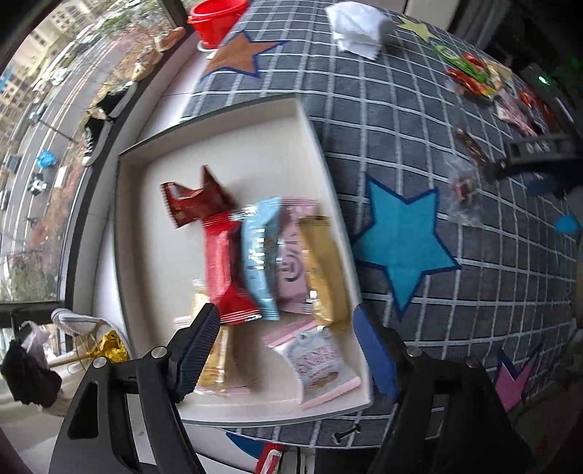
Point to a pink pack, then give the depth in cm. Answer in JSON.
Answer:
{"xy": [291, 269], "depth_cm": 16.6}

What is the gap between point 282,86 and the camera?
0.20 meters

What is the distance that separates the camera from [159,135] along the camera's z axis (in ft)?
0.57

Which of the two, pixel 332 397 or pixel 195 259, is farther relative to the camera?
pixel 195 259

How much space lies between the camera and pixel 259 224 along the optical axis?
16.9 centimetres

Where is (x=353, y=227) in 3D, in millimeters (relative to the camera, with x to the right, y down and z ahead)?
(55, -18, 181)

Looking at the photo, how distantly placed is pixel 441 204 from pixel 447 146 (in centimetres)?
7.6

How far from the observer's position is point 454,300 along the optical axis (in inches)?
6.51

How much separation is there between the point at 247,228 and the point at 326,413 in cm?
16.0

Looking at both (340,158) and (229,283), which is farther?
(340,158)

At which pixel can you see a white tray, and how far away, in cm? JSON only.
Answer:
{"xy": [226, 138], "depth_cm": 19.7}

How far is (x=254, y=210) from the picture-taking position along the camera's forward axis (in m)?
0.18

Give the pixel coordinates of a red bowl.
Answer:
[215, 18]

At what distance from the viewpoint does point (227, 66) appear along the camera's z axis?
0.701ft

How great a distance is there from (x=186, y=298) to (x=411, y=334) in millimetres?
201

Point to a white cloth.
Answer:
[357, 26]

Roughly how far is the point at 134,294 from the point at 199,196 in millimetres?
114

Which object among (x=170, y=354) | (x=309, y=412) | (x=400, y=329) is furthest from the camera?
(x=400, y=329)

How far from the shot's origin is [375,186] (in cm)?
18.4

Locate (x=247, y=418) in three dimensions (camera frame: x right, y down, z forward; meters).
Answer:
(-0.033, 0.143, 0.149)

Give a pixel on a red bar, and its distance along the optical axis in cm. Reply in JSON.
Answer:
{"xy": [222, 263], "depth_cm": 16.2}

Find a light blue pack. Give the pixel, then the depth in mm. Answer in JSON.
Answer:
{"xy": [261, 251], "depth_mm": 165}

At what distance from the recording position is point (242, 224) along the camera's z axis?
6.91 inches
